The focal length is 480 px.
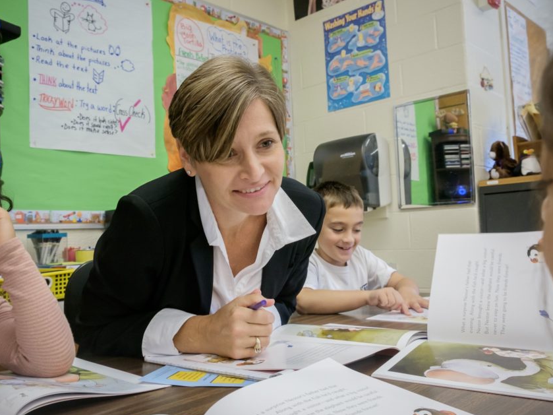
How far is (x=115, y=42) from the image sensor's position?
2418mm

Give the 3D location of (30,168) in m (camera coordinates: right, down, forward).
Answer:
(-1.05, -0.17, 2.06)

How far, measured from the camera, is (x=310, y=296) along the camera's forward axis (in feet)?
4.27

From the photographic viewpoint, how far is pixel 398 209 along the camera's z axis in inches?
109

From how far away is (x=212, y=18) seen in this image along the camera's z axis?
9.44 feet

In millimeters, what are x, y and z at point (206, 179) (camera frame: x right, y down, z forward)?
(-132, -54, 914)

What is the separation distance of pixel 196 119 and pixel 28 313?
0.42 meters

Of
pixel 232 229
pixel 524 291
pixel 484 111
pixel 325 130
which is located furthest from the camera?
pixel 325 130

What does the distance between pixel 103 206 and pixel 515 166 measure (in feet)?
6.61

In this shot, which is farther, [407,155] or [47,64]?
[407,155]

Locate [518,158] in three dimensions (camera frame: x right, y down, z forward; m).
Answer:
(1.30, -0.27, 2.62)

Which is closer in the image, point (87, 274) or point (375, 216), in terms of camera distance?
point (87, 274)

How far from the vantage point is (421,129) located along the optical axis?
2675mm

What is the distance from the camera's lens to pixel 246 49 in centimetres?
306

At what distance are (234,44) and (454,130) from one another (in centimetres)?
141

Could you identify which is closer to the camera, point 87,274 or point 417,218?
point 87,274

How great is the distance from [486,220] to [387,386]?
1995 mm

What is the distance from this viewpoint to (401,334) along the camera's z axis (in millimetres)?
848

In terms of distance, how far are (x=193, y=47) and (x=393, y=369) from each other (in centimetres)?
249

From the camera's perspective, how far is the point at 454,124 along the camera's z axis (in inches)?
99.1

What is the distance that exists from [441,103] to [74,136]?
185cm

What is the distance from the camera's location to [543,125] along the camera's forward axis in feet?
1.05

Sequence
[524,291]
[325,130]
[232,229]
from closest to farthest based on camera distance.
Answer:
1. [524,291]
2. [232,229]
3. [325,130]
